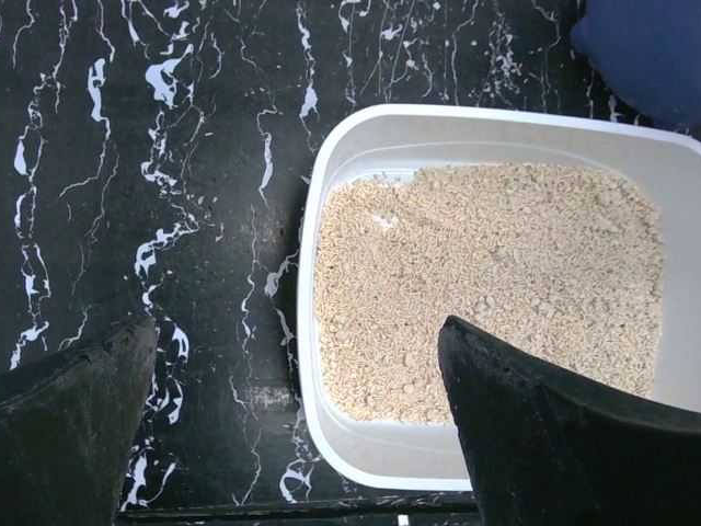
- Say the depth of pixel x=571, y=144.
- 41.1 cm
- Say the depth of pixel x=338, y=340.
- 39.9 cm
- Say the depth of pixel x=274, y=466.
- 39.0 cm
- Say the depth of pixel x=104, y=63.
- 37.2 cm
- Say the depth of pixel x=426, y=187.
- 42.9 cm
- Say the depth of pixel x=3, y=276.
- 34.5 cm
